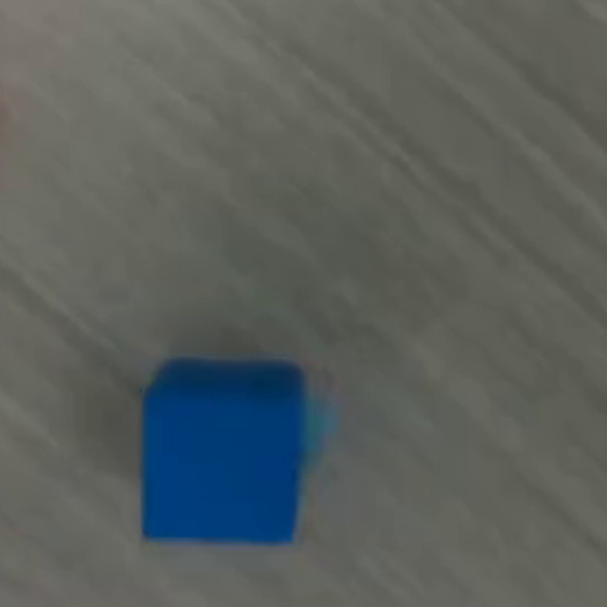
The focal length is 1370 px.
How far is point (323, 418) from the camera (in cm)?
25.3
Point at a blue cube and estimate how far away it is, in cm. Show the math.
Position in the image: (224, 434)
Edges: (222, 539), (227, 361)
Size in the image = √((227 − 222)² + (539 − 361)²) = 178 px
True size ≈ 3.2 cm
Distance from the camera = focal length × true size / size in the image = 1370 × 3.2 / 178 = 24.6 cm
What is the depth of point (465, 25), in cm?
24.1
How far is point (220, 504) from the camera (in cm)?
22.9
